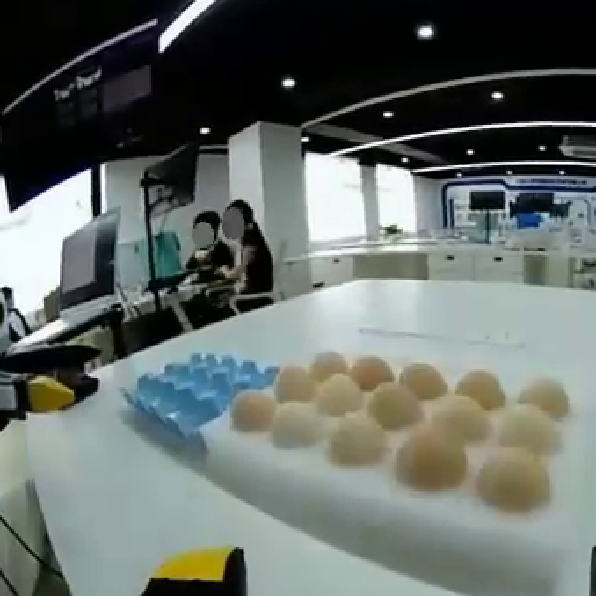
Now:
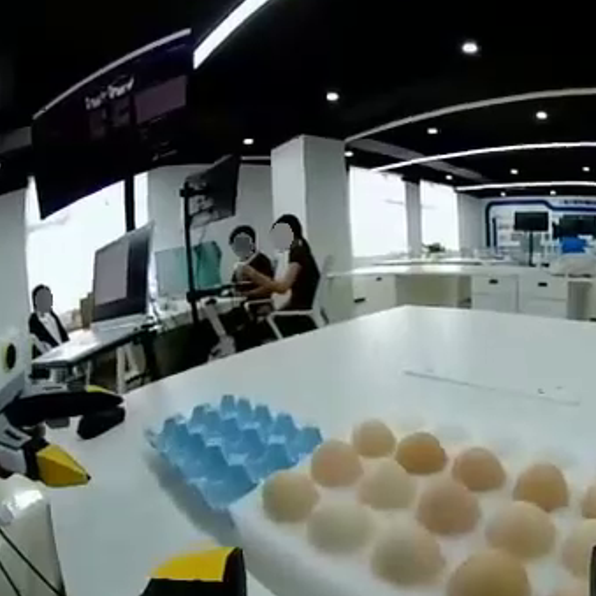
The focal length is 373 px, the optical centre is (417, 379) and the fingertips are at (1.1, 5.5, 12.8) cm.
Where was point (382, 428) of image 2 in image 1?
[338, 357]
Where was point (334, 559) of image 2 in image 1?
[293, 453]
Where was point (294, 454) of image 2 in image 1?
[258, 388]
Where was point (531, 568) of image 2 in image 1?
[470, 449]
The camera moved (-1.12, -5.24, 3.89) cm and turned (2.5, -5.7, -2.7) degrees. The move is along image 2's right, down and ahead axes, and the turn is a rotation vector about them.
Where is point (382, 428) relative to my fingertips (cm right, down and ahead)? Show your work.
Match in image 1: (338, 357)
Lens distortion: small
Without the rotation = (338, 357) rotated by (-2.5, 5.7, 2.7) degrees = (377, 371)
Disparity in y = 371 - 428 = -57 px
Pixels from centre = 371 - 379 = -8 px
Depth = (focal length × move down - pixels from centre × move ahead) / disparity = (373 × (-5.24) - (-8) × 3.89) / (-57) = (-1954.52 - (-31.12)) / (-57) = -1923.4 / (-57) = 33.7 cm
Right of the camera = (x - centre x) × depth / focal length = (382 - 417) × 33.7 / 373 = -3.2 cm
Down from the camera = (y - centre y) × depth / focal length = (428 - 379) × 33.7 / 373 = 4.4 cm
From the fingertips = (right, down, depth) - fingertips = (-3.2, 4.4, 33.7) - (1.1, 5.5, 12.8) = (-4.3, -1.1, 20.9) cm
Would the fingertips close on that exact spot? no
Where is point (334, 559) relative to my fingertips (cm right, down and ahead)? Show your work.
Match in image 1: (293, 453)
Lens distortion: too large to triangulate
Estimated depth ≈ 20.5 cm
Right of the camera ≈ -5.1 cm
Down from the camera ≈ 11.1 cm
From the fingertips = (right, down, depth) - fingertips = (-5.1, 11.1, 20.5) - (1.1, 5.5, 12.8) = (-6.2, 5.6, 7.7) cm
Would the fingertips close on that exact spot? no
